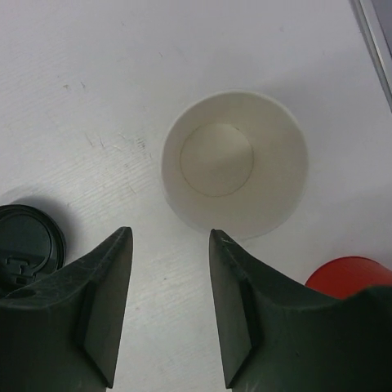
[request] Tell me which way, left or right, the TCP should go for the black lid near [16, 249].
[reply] left
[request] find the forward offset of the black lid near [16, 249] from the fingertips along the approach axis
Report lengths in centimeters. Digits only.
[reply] 7.8
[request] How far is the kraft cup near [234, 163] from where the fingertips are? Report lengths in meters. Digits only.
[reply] 0.183
